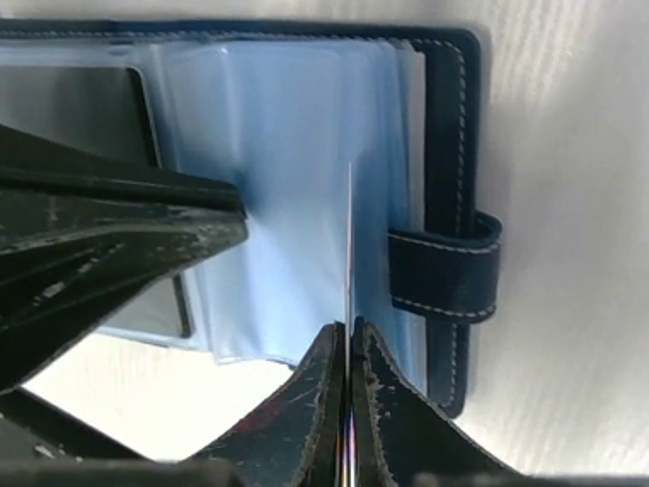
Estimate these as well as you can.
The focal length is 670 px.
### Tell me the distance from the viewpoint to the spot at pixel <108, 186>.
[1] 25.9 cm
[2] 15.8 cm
[2] 15.8 cm

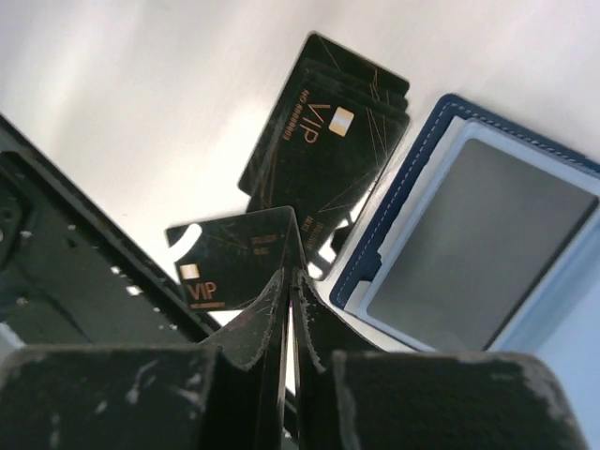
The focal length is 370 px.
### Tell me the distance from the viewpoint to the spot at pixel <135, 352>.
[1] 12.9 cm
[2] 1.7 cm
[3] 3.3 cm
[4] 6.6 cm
[3] 3.3 cm

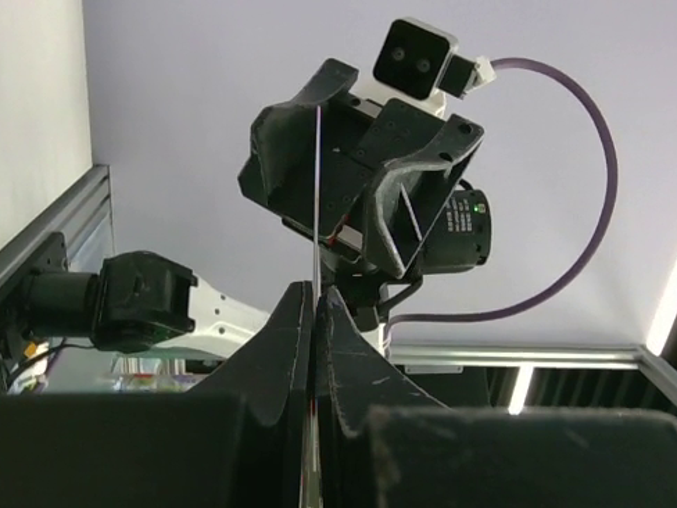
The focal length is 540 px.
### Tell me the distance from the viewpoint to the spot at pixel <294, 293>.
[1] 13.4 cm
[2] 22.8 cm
[1] 13.4 cm

